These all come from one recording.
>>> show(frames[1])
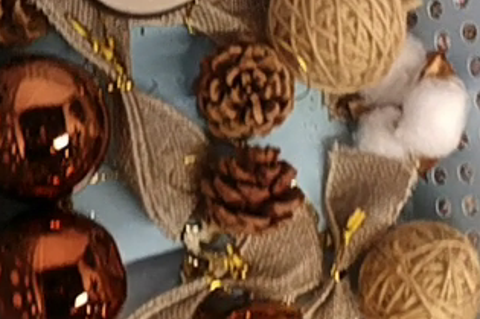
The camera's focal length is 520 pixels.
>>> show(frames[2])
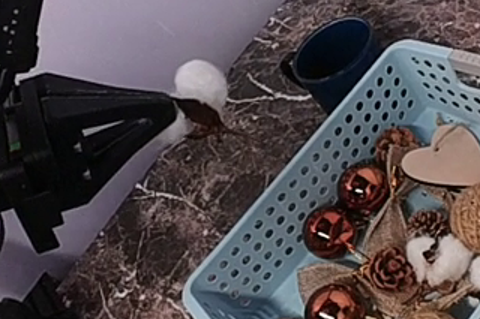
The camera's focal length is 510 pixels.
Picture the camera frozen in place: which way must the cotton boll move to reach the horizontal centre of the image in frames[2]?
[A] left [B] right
[A]
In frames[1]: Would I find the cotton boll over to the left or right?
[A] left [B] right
[B]
